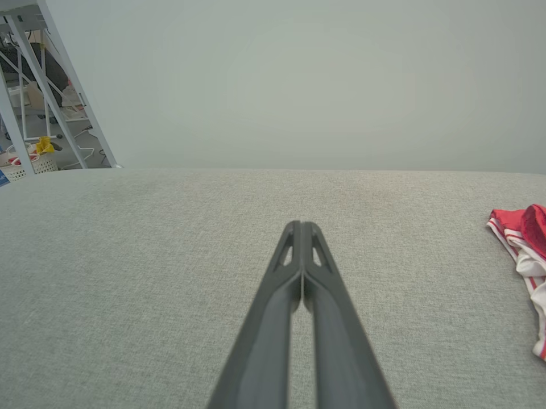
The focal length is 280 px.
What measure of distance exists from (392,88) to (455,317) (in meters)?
0.467

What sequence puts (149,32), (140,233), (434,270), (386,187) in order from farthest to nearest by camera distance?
(149,32)
(386,187)
(140,233)
(434,270)

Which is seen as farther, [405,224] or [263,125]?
[263,125]

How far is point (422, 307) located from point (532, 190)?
291mm

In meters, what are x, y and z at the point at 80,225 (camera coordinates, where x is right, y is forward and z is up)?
(-0.253, 0.380, -0.027)

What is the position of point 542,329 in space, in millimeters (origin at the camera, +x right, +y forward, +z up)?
(198, 186, -92)

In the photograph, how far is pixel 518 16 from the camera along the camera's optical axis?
0.417 metres

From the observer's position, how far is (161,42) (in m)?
0.627

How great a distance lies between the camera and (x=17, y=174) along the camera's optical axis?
139.7 centimetres

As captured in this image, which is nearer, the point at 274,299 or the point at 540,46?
the point at 274,299

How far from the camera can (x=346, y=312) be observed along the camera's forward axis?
67mm

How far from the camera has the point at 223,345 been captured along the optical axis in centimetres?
21.8

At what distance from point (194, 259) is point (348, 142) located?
45.8cm

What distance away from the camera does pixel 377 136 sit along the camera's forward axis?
1.954 ft

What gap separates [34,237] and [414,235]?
466mm

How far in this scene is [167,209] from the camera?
385 mm

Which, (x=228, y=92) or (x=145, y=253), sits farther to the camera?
(x=228, y=92)

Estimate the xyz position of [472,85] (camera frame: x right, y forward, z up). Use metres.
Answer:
(0.375, 0.492, 0.224)

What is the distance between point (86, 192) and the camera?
0.465 metres

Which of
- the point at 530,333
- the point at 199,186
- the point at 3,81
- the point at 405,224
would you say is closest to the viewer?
the point at 530,333

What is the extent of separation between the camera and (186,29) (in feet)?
1.950

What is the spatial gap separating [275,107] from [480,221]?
0.467 meters

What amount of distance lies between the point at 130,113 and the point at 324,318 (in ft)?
2.759
